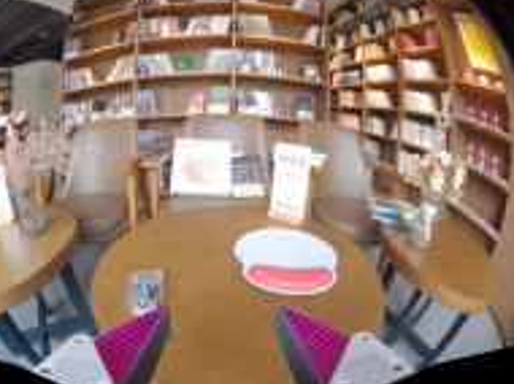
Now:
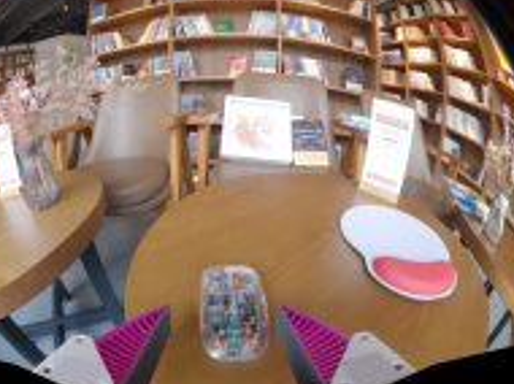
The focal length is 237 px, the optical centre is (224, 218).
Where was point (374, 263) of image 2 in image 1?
[249, 270]
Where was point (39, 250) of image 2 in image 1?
[36, 264]
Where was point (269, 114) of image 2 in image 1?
[212, 154]
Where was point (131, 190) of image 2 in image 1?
[98, 222]
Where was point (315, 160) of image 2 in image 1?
[251, 191]
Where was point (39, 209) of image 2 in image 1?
[31, 237]
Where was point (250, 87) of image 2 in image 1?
[197, 129]
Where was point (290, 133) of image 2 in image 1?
[230, 169]
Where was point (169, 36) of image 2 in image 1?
[133, 75]
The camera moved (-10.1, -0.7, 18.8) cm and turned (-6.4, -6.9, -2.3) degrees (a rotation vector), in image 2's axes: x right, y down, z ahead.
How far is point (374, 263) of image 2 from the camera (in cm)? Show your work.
Same point in image 1: (249, 270)
Lens distortion: too large to triangulate
Estimated depth ~ 26.7 cm
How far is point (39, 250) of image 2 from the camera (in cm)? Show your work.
Same point in image 1: (36, 264)
Lens distortion: too large to triangulate
Estimated depth ~ 28.4 cm
